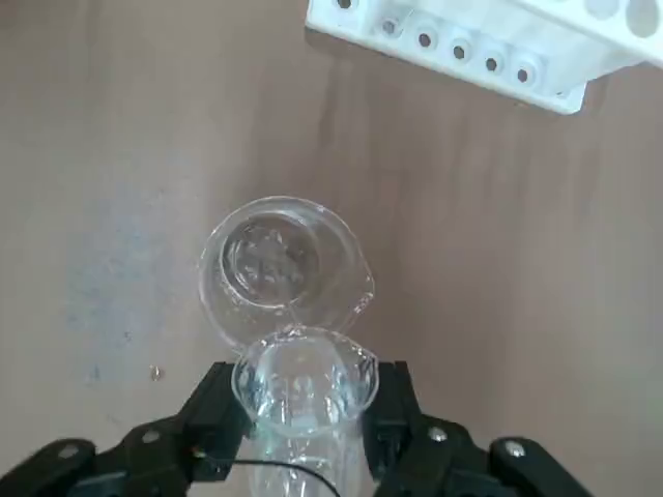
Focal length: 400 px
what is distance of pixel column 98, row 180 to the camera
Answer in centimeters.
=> 25.2 centimeters.
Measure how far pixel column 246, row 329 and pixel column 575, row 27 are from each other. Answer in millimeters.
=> 265 millimeters.
